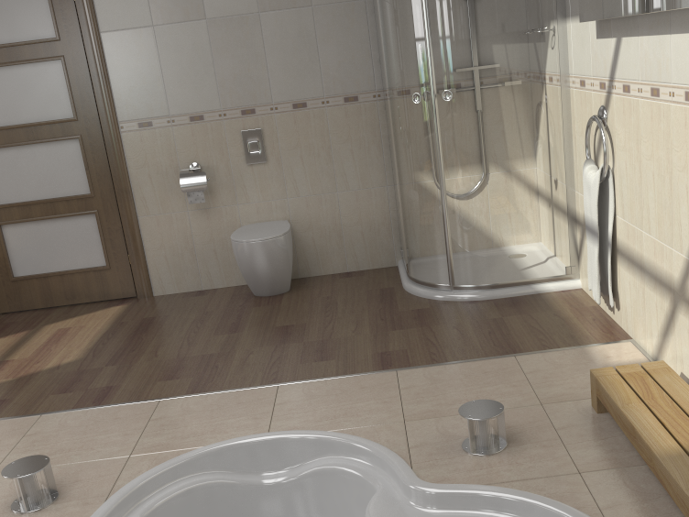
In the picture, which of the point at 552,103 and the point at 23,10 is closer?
the point at 552,103

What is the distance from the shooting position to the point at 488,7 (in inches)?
151

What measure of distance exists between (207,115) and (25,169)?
114 centimetres

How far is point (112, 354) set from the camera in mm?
4097

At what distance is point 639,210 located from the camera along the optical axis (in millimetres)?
3107

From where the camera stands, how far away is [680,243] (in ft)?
8.97

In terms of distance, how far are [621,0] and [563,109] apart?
115 centimetres

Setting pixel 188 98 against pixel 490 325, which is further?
pixel 188 98

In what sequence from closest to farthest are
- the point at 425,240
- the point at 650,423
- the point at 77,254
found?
the point at 650,423, the point at 425,240, the point at 77,254

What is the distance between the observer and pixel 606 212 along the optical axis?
3494mm

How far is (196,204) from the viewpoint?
16.2 ft

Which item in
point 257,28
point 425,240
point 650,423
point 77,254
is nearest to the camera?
point 650,423

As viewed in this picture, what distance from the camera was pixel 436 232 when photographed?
13.8 feet

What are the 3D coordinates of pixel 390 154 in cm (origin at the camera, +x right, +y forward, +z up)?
(28, 484, 62)

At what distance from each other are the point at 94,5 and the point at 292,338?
226 cm

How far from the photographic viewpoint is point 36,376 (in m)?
3.93

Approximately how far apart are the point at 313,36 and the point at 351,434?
2.68 m

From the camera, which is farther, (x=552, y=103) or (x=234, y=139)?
(x=234, y=139)

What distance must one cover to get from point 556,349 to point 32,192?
328cm

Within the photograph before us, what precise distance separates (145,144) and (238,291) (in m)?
1.02

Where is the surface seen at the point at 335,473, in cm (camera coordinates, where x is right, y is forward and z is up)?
(-3, 279, -74)

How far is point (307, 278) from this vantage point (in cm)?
504

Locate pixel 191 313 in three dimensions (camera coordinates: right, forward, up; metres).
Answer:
(-0.87, 4.62, -0.31)
